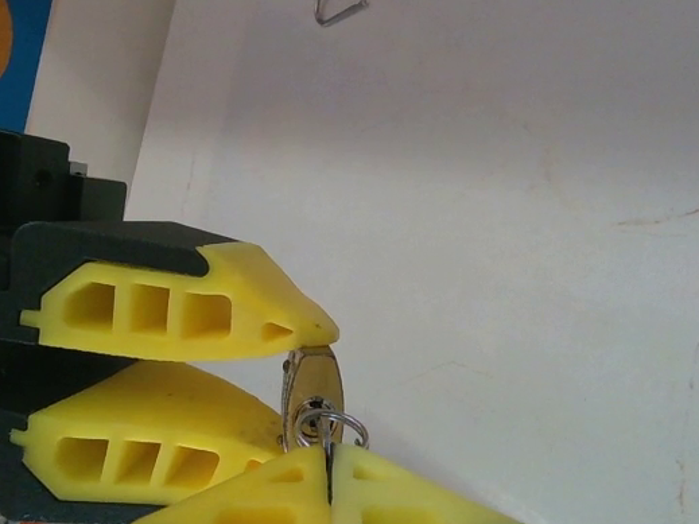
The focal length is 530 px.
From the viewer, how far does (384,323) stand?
27.7cm

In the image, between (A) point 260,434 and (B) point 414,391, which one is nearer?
(A) point 260,434

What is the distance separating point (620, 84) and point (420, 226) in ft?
0.343

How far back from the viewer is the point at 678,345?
0.173m

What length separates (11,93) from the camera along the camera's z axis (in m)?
0.621

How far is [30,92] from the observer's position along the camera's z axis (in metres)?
0.632

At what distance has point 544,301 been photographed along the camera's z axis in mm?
211

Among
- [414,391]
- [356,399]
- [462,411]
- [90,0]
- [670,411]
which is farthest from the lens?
[90,0]

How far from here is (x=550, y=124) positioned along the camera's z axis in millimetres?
225

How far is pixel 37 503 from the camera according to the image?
0.367 ft

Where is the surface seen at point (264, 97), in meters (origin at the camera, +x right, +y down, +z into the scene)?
(-0.069, -0.132, 0.430)

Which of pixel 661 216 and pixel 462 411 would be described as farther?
pixel 462 411

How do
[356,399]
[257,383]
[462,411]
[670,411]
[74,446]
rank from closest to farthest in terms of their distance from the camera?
[74,446] < [670,411] < [462,411] < [356,399] < [257,383]

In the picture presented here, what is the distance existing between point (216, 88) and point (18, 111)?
0.298 metres

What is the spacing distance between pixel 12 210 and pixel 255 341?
7.0 centimetres

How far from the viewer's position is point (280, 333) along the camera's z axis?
4.64 inches

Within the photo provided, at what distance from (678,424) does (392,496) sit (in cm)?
13.9

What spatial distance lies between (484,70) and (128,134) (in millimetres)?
581

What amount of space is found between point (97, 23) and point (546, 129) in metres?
0.640

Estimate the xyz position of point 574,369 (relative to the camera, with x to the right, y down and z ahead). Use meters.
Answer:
(0.083, 0.040, 0.197)

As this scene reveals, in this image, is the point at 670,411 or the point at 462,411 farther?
the point at 462,411

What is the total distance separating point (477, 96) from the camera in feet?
0.846

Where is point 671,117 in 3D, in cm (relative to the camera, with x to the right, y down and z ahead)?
(11.1, -4.9, 18.9)
